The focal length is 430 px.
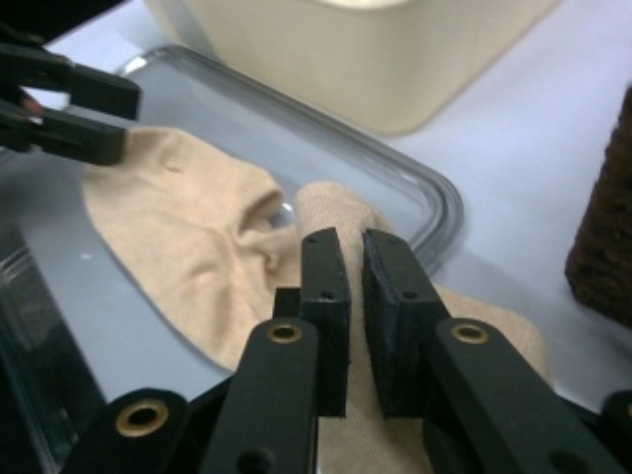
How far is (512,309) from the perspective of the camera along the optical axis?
16.2 cm

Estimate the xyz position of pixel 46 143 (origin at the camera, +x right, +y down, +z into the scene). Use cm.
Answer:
(-13.6, -4.8, 21.5)

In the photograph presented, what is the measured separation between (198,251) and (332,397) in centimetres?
12.1

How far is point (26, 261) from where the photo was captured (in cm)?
24.0

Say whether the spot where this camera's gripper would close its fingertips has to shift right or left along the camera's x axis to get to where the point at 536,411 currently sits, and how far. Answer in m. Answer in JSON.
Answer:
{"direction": "right", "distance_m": 0.020}

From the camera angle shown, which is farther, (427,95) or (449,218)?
(427,95)

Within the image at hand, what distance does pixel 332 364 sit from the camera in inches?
3.18

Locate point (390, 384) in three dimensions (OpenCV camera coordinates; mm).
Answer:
(14, 28, 81)

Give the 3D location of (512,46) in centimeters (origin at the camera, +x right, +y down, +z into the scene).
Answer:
(11.6, -11.3, 25.3)

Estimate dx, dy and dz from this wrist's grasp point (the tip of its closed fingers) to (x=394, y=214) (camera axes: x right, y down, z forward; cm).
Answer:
(2.8, -1.7, 8.8)

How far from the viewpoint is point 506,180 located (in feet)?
0.647

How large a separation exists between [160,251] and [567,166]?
18.8 cm

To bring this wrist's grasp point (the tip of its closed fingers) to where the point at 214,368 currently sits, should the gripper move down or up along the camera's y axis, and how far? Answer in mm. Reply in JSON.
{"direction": "down", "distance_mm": 47}

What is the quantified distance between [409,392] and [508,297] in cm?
10.2

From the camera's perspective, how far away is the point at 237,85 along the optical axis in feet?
0.966

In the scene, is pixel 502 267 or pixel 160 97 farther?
pixel 160 97

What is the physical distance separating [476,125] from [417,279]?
16.4 cm

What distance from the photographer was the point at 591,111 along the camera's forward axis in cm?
21.0

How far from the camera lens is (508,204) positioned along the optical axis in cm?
19.0

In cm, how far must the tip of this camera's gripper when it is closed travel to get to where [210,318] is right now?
8.4

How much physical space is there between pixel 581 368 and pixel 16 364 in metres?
0.236

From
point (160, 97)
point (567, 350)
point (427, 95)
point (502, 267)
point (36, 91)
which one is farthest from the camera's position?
point (36, 91)

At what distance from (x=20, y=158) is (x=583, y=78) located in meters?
0.365

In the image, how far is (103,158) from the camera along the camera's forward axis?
22.6cm

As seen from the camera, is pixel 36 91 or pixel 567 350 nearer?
pixel 567 350

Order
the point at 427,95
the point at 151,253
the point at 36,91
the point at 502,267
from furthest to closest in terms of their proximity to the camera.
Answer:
the point at 36,91, the point at 427,95, the point at 151,253, the point at 502,267

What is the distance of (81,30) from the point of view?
0.426m
